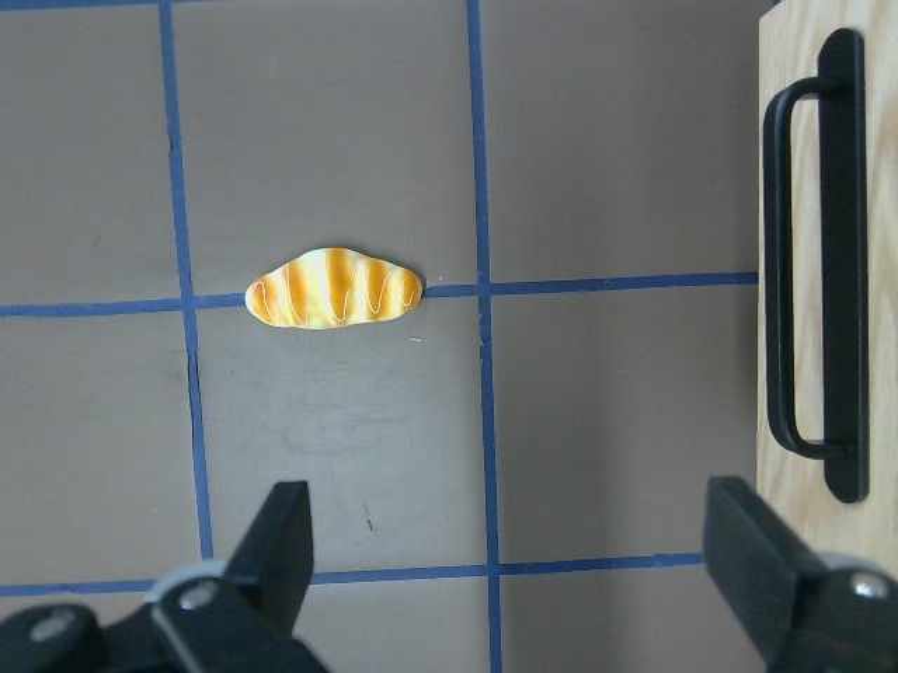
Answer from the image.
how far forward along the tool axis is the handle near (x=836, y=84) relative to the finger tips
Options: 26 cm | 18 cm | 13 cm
18 cm
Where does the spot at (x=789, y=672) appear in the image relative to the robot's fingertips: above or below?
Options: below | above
below
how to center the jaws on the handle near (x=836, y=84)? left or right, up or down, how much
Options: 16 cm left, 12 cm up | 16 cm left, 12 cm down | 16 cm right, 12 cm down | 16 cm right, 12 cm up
16 cm right, 12 cm up
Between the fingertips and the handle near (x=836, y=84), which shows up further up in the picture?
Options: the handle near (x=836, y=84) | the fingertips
the handle near (x=836, y=84)
